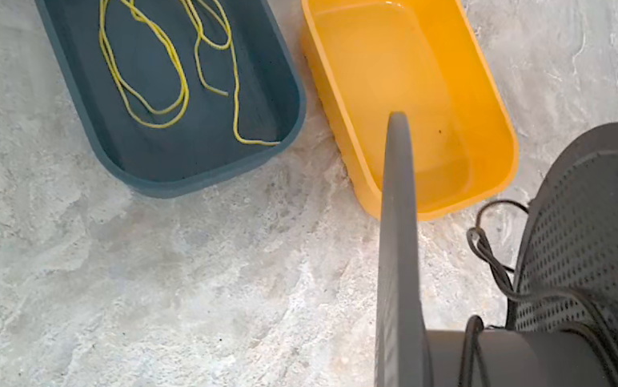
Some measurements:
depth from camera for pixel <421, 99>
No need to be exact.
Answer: 55 cm
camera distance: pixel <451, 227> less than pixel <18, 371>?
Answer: no
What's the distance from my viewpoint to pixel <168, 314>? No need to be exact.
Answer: 45 cm
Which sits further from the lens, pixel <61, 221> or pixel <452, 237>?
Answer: pixel <452, 237>
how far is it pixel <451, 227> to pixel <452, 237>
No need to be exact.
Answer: 1 cm
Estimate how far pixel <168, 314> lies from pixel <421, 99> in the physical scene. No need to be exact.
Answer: 31 cm
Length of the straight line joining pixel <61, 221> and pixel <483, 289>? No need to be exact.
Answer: 37 cm
